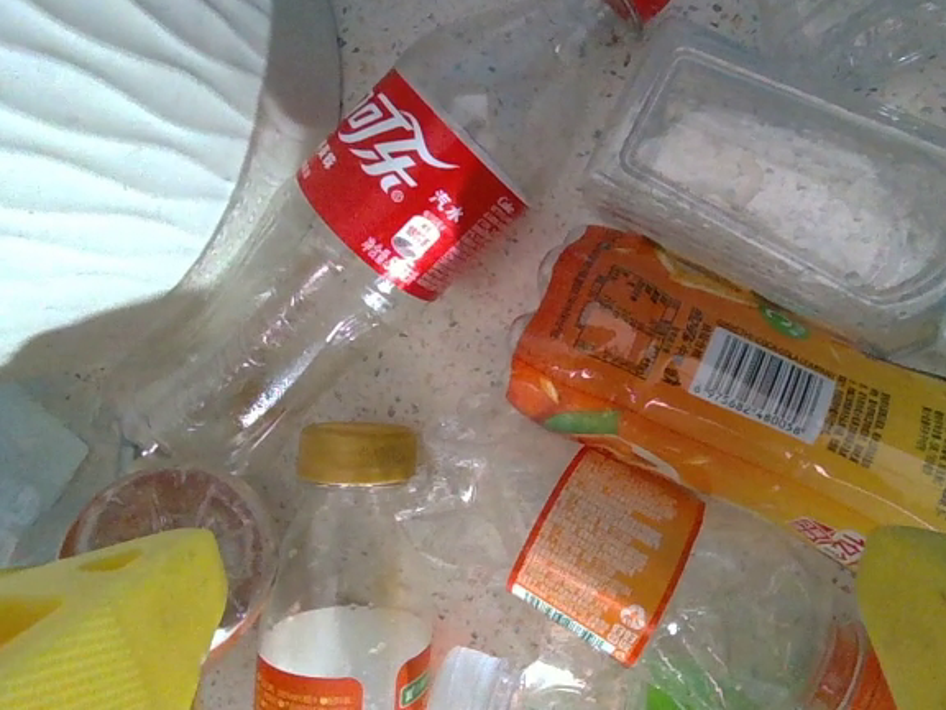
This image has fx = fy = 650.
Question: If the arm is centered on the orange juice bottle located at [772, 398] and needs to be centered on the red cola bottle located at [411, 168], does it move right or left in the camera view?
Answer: left

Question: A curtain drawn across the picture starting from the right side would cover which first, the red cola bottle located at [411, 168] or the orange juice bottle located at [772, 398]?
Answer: the orange juice bottle

